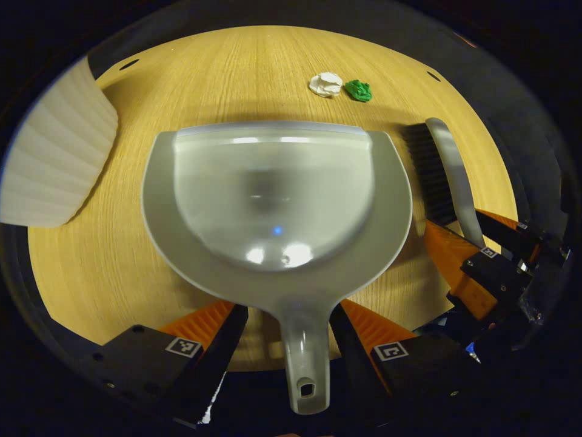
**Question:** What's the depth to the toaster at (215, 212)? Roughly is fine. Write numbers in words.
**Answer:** Not in the image.

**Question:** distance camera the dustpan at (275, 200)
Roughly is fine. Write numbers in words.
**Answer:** Five inches.

